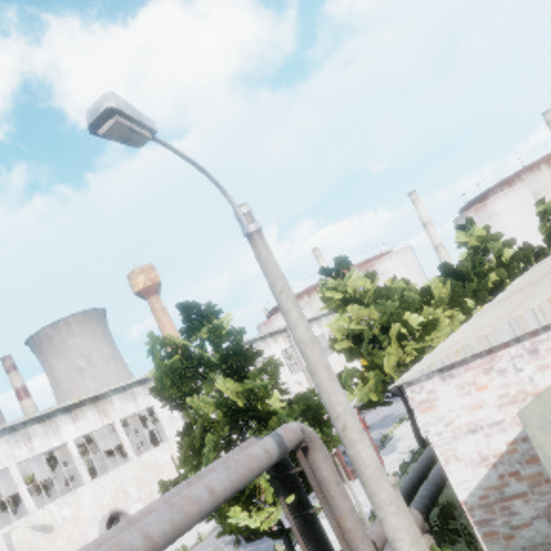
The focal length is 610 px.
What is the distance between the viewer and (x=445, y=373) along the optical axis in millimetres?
14684

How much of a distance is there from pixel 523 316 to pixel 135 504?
26977mm

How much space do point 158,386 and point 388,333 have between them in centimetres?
1517

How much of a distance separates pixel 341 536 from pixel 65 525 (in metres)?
21.0

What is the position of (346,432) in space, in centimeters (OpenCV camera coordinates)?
(98, 228, 853)

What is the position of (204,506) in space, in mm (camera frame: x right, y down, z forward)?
(-1217, 3962, 9749)

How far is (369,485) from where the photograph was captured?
8.41 meters

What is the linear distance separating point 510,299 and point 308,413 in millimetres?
10034

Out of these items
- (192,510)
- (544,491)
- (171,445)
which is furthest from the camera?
(171,445)

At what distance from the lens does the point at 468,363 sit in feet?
47.5

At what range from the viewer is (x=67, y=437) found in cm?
3181

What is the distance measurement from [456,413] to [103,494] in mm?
23925

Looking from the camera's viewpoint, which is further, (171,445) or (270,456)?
(171,445)

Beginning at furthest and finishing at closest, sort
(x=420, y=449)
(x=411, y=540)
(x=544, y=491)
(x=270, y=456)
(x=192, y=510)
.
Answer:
(x=420, y=449)
(x=544, y=491)
(x=270, y=456)
(x=192, y=510)
(x=411, y=540)

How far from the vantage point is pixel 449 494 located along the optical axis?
69.7ft

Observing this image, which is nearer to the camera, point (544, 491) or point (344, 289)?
point (544, 491)

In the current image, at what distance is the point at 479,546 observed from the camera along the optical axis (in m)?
16.0

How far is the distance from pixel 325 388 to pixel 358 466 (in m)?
1.20

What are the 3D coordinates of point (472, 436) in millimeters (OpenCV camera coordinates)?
(4571, 3912, 14499)

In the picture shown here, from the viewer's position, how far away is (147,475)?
35316 mm

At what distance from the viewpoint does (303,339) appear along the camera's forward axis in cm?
876

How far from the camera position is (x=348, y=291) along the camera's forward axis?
28.8 metres
